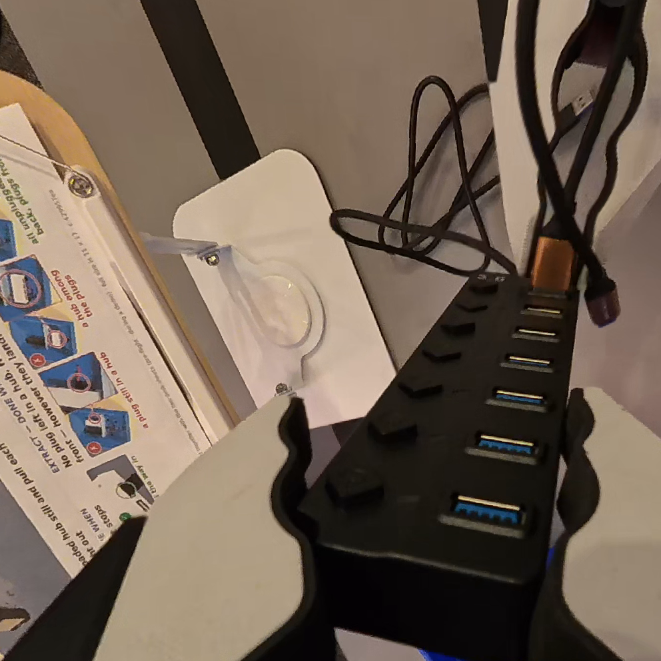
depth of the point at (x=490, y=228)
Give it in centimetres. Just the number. 40.1
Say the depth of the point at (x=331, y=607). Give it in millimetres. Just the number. 87
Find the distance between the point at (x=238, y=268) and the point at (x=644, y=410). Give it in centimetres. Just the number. 36.6
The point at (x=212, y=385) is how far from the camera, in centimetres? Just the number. 36.3
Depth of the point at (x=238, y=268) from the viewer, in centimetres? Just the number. 52.3
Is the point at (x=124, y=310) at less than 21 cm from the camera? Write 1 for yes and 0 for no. 0
